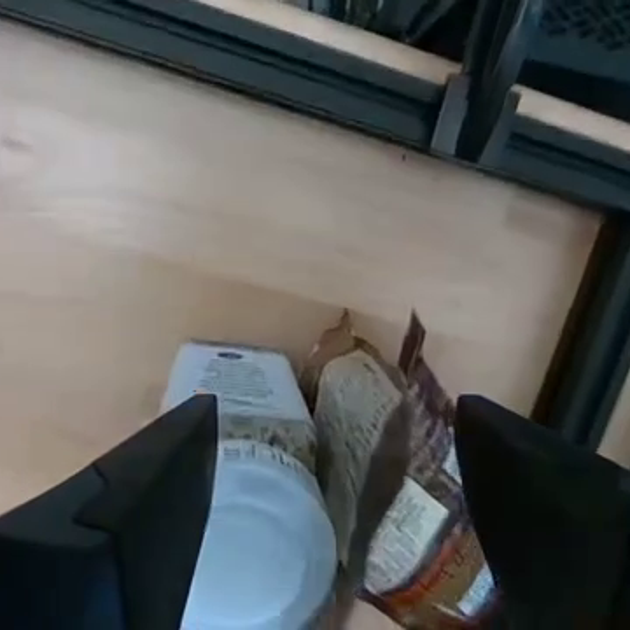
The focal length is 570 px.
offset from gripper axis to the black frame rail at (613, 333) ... right by 115 millimeters / down by 25 millimeters
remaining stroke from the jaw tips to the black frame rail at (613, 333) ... 101 millimeters
